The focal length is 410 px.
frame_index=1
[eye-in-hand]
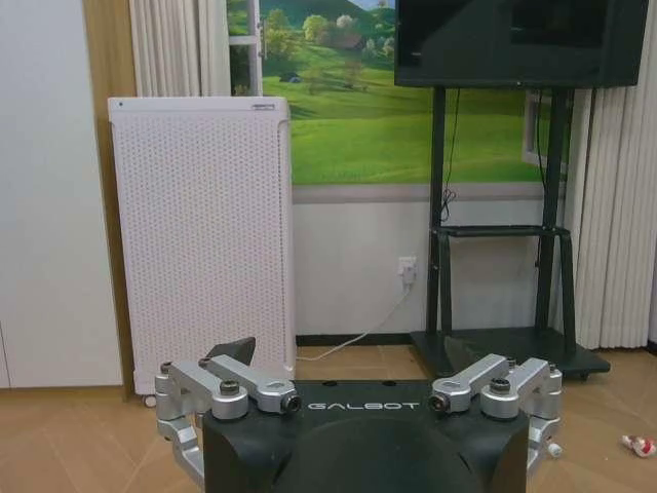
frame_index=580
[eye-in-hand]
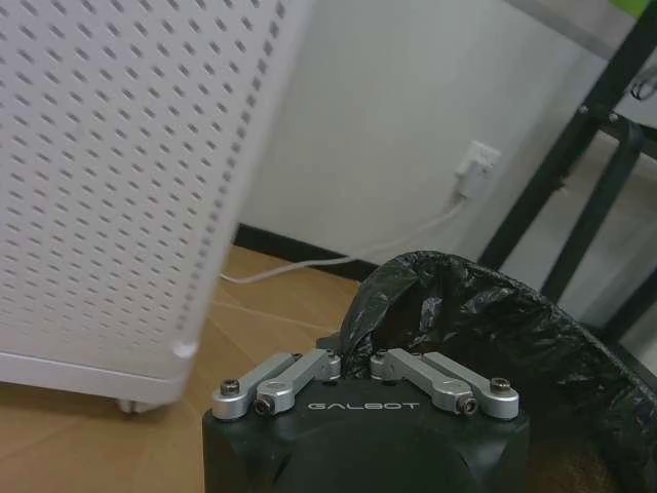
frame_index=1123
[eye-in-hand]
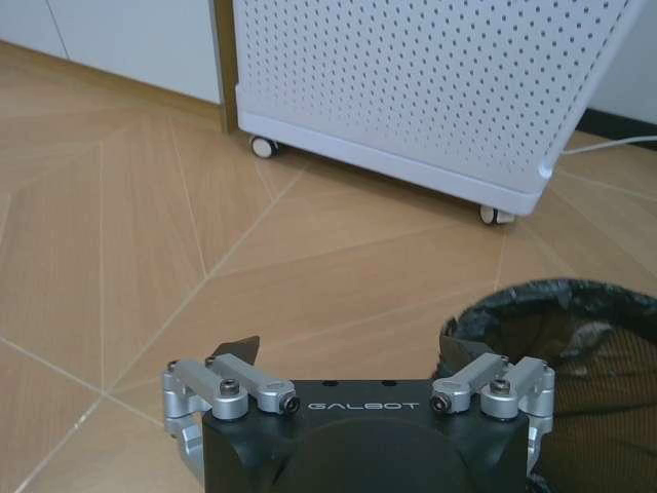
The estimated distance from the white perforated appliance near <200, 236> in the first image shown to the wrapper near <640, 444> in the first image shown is 1.51 meters.
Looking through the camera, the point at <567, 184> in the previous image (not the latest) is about 0.96 meters away.
